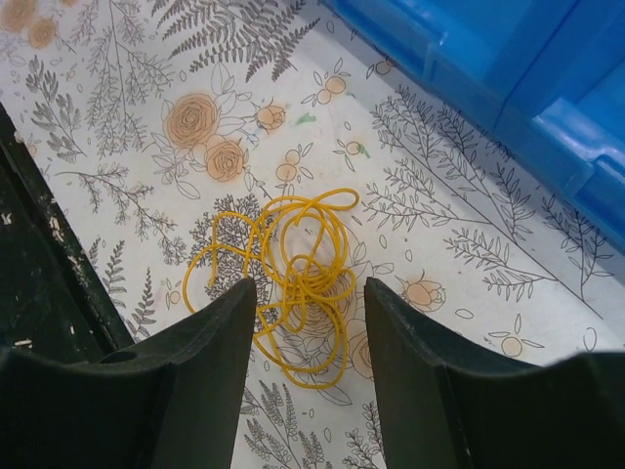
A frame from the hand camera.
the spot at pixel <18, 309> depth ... 27 centimetres
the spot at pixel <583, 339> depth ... 18 centimetres
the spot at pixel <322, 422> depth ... 20 centimetres
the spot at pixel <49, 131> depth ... 29 centimetres
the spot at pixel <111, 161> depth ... 27 centimetres
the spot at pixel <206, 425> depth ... 8 centimetres
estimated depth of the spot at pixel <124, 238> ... 25 centimetres
